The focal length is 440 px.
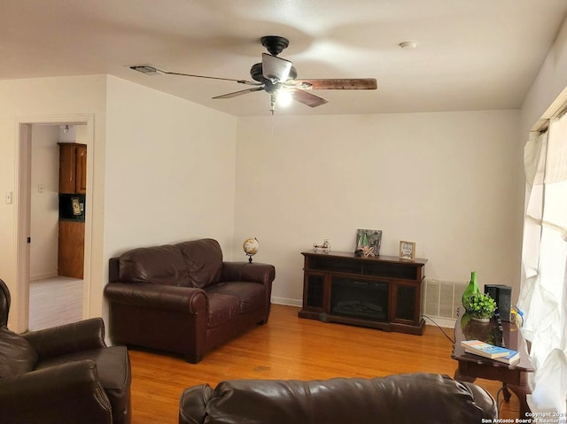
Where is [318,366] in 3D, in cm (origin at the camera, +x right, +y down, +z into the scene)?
(31, 136, 385)

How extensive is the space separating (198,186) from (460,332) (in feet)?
11.7

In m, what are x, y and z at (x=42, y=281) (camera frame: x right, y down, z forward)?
(-3.69, 1.06, 6.74)

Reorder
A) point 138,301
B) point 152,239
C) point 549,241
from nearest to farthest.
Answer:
point 549,241, point 138,301, point 152,239

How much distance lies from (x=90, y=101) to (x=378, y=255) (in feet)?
11.7

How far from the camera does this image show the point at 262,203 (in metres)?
6.06

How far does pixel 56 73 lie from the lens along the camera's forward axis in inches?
157

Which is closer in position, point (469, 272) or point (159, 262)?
point (159, 262)

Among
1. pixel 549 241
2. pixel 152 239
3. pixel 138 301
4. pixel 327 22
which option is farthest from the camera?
pixel 152 239

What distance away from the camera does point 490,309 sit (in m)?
2.89

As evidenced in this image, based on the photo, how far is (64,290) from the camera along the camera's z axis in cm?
617

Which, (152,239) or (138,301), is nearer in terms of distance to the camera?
(138,301)

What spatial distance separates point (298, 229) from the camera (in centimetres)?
587

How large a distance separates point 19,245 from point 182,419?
3.98 m

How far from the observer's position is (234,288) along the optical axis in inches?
184

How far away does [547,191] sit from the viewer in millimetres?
3262

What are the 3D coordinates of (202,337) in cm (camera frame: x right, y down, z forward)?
(-70, 109, 382)

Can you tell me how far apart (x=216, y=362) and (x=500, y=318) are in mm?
2320

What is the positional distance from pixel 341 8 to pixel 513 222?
3.62 metres

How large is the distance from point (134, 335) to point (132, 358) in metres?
0.19

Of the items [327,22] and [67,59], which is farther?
[67,59]

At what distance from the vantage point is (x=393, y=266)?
5.08 meters

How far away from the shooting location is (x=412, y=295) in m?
4.91
